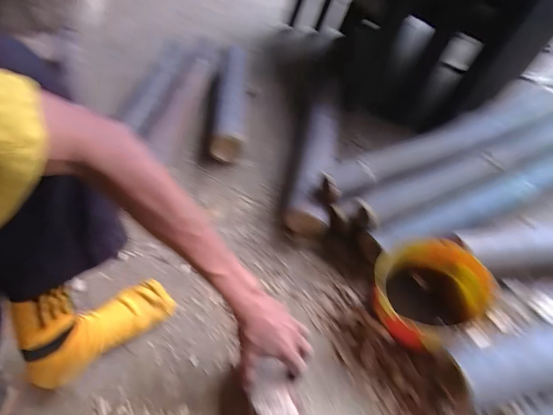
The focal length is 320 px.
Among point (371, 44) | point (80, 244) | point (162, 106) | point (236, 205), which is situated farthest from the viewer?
point (371, 44)

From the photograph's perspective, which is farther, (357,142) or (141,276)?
(357,142)

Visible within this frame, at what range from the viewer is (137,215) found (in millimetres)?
316

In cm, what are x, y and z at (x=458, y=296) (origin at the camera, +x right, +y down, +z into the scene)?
(28.2, 13.8, 49.6)

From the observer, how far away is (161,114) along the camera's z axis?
91.3 cm

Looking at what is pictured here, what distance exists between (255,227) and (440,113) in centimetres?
54.8

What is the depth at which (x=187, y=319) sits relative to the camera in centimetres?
54.5

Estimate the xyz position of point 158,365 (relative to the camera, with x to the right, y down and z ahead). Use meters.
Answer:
(-0.182, 0.245, 0.495)

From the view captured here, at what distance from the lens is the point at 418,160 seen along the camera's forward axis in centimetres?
59.8

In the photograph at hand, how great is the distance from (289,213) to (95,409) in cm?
42.5

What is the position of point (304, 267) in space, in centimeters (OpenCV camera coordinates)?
(5.2, 11.1, 59.0)

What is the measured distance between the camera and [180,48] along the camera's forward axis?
0.967 meters

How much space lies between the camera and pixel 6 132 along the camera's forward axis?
0.203 m

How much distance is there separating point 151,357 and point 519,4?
0.917 m

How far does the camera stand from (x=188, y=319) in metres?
0.545

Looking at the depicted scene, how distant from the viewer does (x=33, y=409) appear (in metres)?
0.459

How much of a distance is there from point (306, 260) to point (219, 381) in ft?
0.811

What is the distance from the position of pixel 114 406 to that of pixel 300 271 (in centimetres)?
34.9

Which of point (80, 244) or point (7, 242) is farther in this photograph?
point (80, 244)

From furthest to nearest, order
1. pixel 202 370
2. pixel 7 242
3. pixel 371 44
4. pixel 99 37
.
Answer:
pixel 99 37 → pixel 371 44 → pixel 202 370 → pixel 7 242

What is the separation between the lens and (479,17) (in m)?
0.678

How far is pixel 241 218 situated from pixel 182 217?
1.126 ft
